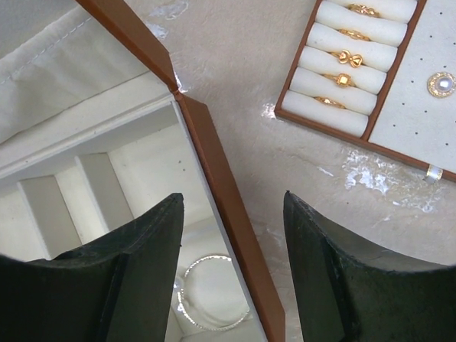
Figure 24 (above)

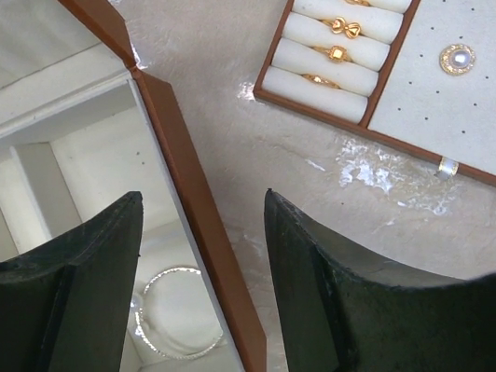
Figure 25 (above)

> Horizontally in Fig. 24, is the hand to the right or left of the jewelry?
left
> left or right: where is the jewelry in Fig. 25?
right
